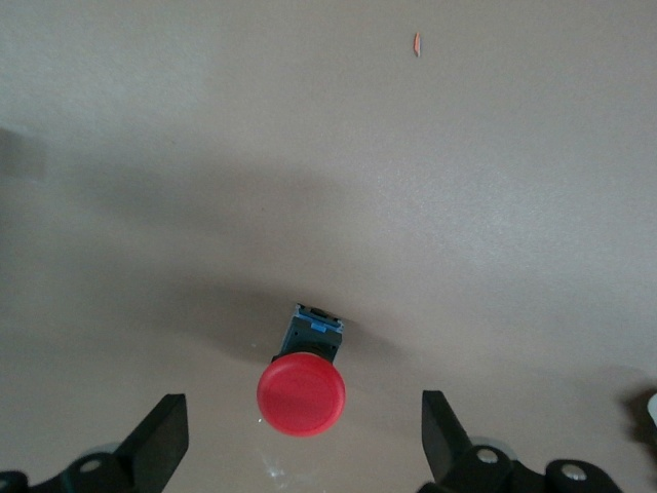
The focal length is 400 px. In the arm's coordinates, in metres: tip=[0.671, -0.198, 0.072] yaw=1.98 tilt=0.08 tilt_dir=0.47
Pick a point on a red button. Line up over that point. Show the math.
Red button: at (301, 395)
Spot straight below the gripper: (307, 394)
Gap right in the picture ≈ -0.003 m
Gap up in the picture ≈ -0.001 m
Picture right, in the arm's axes = (cos(yaw), sin(yaw)) = (cos(1.98), sin(1.98)) = (-0.398, 0.917)
Picture up, in the arm's axes = (-sin(yaw), cos(yaw)) = (-0.917, -0.398)
Move = gap right × picture right + gap up × picture up = -0.003 × (-0.398, 0.917) + (-0.001) × (-0.917, -0.398) = (0.002, -0.002) m
Goal = tip + move = (0.671, -0.198) + (0.002, -0.002) = (0.673, -0.200) m
Length of the move = √(0.002² + (-0.002)²) = 0.003 m
Lined up already (within 0.02 m)? 0.003 < 0.02, so yes
